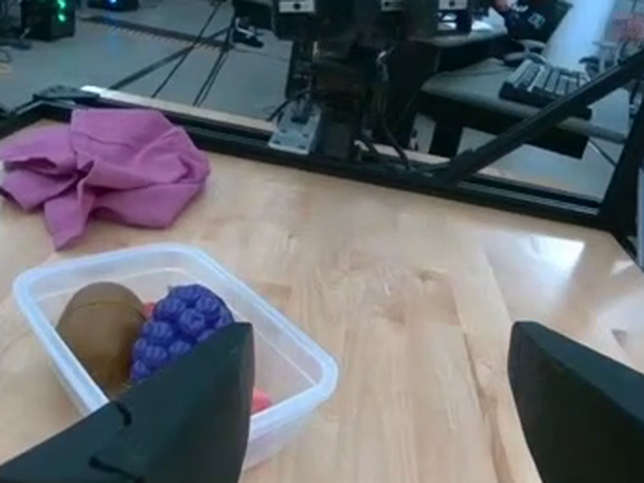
From the fingertips, how far forward (along the gripper axis) is the brown oval fruit? -> approximately 0.201 meters
How far does the brown oval fruit sit to either side of the jaws? -> 0.139 meters to the left
